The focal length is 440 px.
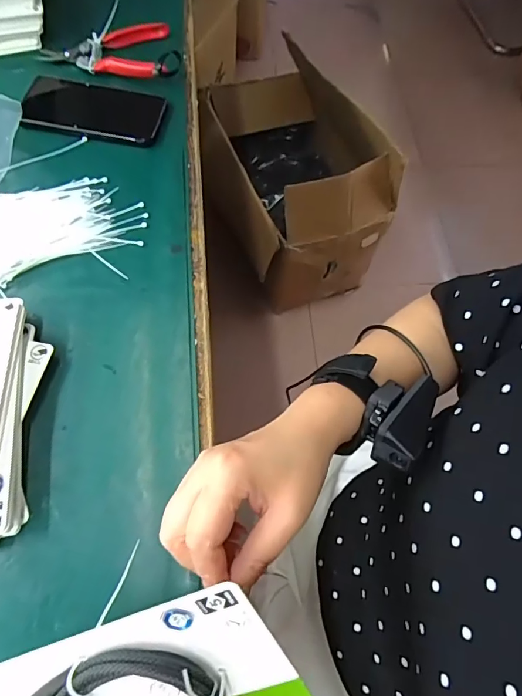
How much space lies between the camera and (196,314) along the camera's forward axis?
40.9cm

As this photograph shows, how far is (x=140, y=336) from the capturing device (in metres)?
0.39

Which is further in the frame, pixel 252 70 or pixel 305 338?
pixel 252 70

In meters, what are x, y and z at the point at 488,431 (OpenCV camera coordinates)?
(0.137, 0.050, 0.263)

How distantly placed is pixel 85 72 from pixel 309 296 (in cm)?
83.3

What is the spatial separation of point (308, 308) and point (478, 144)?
3.109ft

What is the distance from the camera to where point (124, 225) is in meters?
0.44

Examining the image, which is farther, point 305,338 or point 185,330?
point 305,338

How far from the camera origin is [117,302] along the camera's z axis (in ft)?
1.34

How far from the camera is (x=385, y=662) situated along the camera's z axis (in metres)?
0.33

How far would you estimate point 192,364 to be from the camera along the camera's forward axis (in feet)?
1.26

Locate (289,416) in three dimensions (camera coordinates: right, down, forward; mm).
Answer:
(19, 45, 287)

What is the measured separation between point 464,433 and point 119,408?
0.27 m

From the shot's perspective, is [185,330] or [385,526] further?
[185,330]

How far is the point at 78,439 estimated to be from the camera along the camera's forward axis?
1.167ft

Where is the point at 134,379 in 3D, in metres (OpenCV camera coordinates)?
(-0.110, 0.028, 0.377)

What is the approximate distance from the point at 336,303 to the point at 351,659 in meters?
1.03

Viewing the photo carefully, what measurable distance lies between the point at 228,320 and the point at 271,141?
1.825 ft

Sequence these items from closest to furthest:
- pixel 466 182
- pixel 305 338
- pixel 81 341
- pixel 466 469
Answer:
pixel 466 469
pixel 81 341
pixel 305 338
pixel 466 182

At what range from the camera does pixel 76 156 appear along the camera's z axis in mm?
479

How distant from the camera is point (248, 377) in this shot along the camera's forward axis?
1.28m

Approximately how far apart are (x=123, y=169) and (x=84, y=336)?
200mm

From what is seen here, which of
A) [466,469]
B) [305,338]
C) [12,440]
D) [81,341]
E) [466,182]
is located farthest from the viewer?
[466,182]
